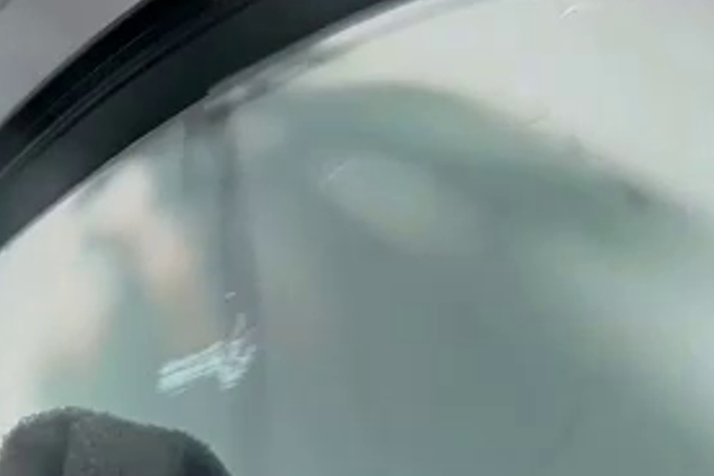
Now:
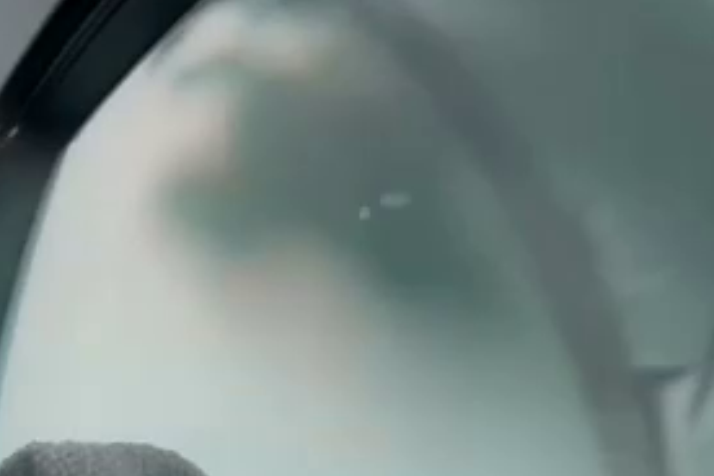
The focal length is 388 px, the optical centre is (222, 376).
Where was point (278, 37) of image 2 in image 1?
[164, 233]
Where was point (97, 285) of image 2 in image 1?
out of view
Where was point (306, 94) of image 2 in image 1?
[168, 323]
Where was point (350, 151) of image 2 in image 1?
[178, 411]
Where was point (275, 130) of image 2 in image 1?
[137, 353]
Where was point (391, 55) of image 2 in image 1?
[237, 310]
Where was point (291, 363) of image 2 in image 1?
out of view
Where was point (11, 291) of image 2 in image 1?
out of view
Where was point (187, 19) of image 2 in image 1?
[121, 160]
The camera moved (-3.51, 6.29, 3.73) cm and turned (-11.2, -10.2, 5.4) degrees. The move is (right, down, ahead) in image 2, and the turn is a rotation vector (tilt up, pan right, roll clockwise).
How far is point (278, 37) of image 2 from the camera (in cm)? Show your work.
Same point in image 1: (164, 233)
Lens distortion: too large to triangulate
Depth ~ 18.3 cm
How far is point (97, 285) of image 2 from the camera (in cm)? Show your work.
Same point in image 1: out of view, so can't triangulate
Depth ~ 24.0 cm
